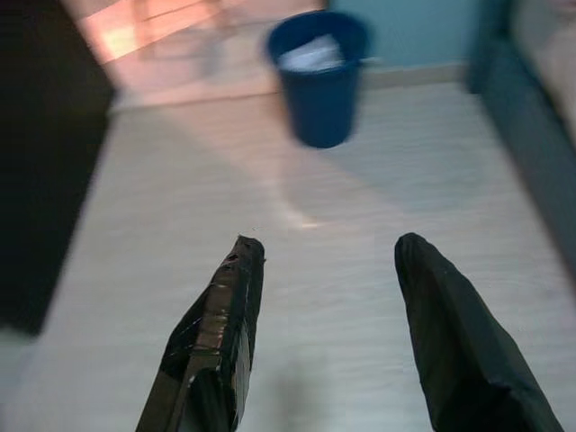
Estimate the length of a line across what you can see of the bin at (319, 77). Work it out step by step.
Real size: about 21.3 cm
Opposite edges: (276, 69), (358, 85)
Size in the image = sqrt((358 - 276)^2 + (85 - 69)^2) = 84 px
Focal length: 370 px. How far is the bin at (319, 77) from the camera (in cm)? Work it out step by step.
Depth = focal length * real size / size in the image = 370 * 21.3 / 84 = 93.8 cm
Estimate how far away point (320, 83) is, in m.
0.897
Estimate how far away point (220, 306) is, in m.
0.071
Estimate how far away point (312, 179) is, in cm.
104.2
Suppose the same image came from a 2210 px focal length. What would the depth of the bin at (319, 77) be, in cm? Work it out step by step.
Depth = focal length * real size / size in the image = 2210 * 21.3 / 84 = 560.4 cm
